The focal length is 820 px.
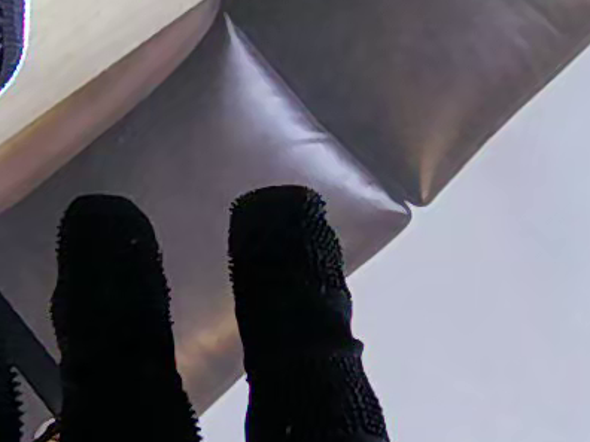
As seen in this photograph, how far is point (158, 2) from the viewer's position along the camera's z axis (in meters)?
0.501

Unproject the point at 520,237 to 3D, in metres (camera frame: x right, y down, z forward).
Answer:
(0.154, 0.012, 0.633)

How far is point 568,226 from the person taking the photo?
648 mm

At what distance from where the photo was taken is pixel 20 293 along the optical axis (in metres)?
0.496

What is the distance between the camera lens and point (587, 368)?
0.622 meters

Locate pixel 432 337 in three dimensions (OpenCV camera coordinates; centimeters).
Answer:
(8.8, 7.9, 59.1)

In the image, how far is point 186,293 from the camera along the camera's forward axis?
538mm

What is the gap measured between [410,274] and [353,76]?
5.88 inches

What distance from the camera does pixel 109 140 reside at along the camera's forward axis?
54.6 cm

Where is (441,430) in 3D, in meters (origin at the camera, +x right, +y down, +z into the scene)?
(0.092, 0.139, 0.576)

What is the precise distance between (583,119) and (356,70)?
17.9 cm

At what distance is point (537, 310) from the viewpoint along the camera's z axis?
0.622 meters

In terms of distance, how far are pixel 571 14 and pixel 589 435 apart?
32.2 centimetres

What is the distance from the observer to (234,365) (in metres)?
0.536

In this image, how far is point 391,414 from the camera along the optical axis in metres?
0.567

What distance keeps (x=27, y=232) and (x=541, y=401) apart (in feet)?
1.201
